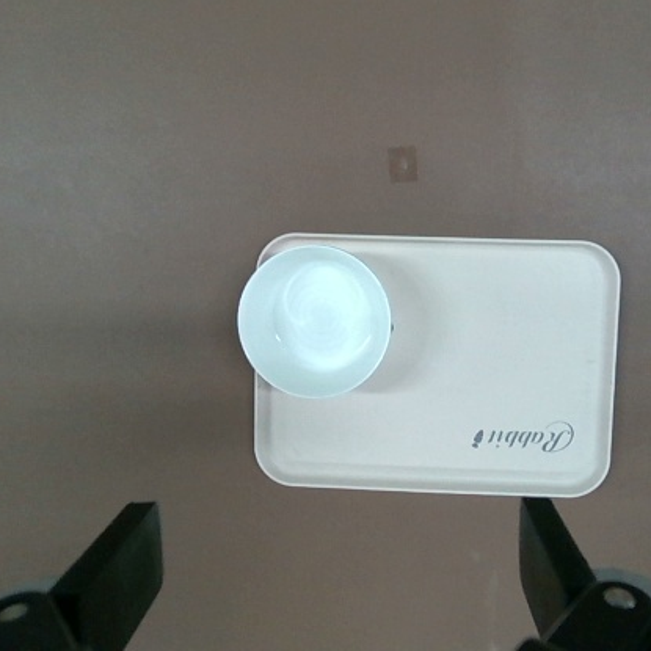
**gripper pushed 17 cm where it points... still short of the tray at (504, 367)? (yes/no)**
Yes.

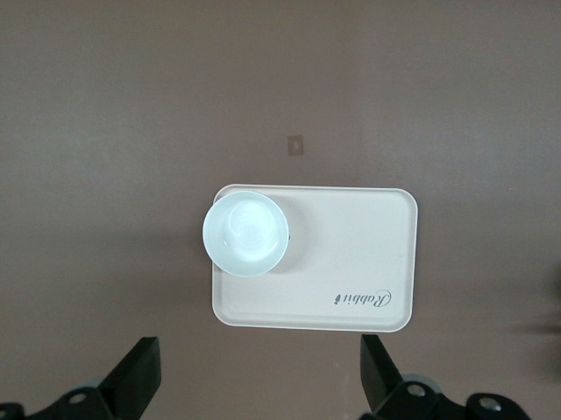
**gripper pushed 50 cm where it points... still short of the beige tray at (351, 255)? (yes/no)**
No.

